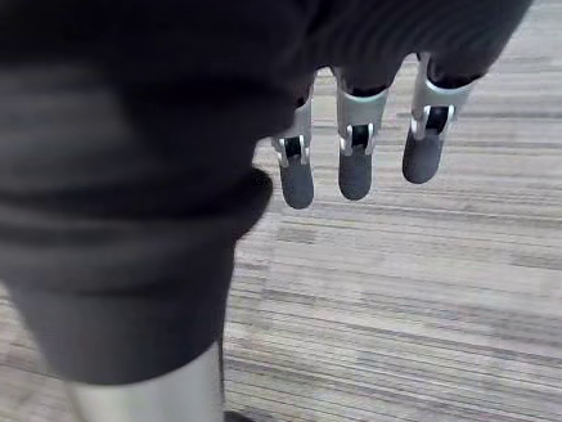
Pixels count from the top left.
Query: Which is more close to camera, the point at (144, 310) or the point at (351, 84)?
Result: The point at (144, 310).
Query: What distance separates the point at (494, 230) from the camera? Answer in centimetres. No need to be exact.
Result: Approx. 63 cm.
Query: Between the point at (482, 413) and the point at (120, 412), which is at greater depth?
Result: The point at (482, 413).
Query: i need the depth for the point at (235, 386)
Answer in centimetres. No need to be exact.
Result: Approx. 54 cm.
Query: What's the range from the camera to the point at (467, 400)? Answer in centimetres. No need to be exact.
Result: Approx. 53 cm.
Query: I'm wondering how far the point at (235, 386) is from the point at (467, 400). Answer in centimetres. No need to be exact.
Result: Approx. 32 cm.
Query: Could you work out the distance between the point at (144, 310) and the point at (482, 413)? Answer in centimetres. No need to be exact.
Result: Approx. 60 cm.
